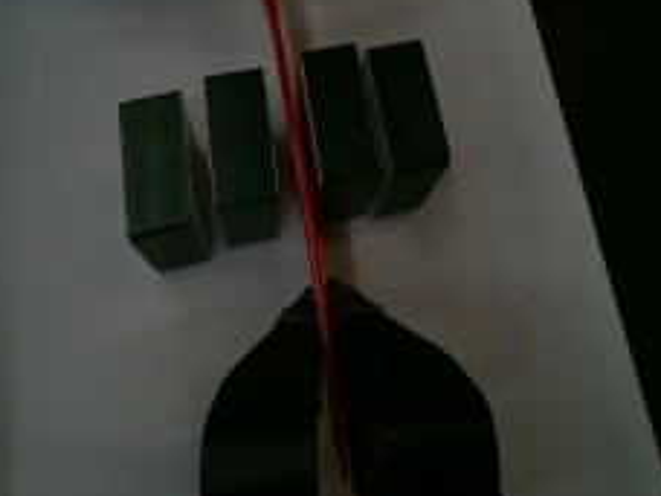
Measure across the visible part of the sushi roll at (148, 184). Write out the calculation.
True size ≈ 1.6 cm
Endpoints: (125, 189), (188, 177)
Apparent size = √((188 − 125)² + (189 − 177)²) = 64 px
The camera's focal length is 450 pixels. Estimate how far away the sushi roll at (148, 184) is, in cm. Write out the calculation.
Depth = focal length × true size / apparent size = 450 × 1.6 / 64 = 11.2 cm
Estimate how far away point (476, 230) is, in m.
0.149
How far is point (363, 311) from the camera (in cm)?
10.9
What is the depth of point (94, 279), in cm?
14.4
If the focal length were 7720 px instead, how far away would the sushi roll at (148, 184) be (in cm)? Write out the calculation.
Depth = focal length × true size / apparent size = 7720 × 1.6 / 64 = 193.0 cm
